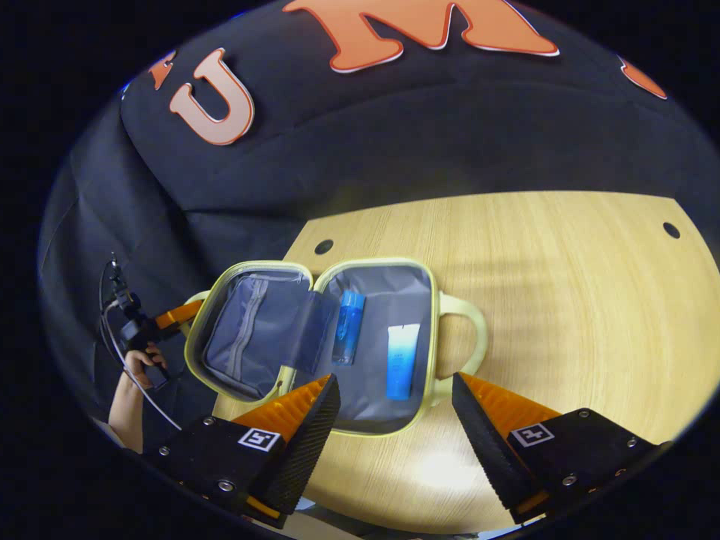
Query: Depth estimate for point x=432, y=314, please. (in cm) Format: JSON
Result: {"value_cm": 28.3}
Query: Which has the larger depth value, point x=542, y=244 or point x=519, y=406? Format: JSON
Result: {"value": "point x=542, y=244"}
Query: Give the depth of point x=379, y=384 relative to the camera. (in cm) Format: JSON
Result: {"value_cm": 30.6}
Query: Tell me how far into the scene point x=481, y=149 sits, measured from the camera. (in cm) Format: JSON
Result: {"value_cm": 35.8}
Query: Say which is nearer to the lens: point x=504, y=193 or point x=397, y=377. Format: JSON
Result: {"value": "point x=397, y=377"}
Query: How long would a straight line from point x=519, y=406 to point x=397, y=377 be? (in cm) Format: JSON
Result: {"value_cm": 22.1}
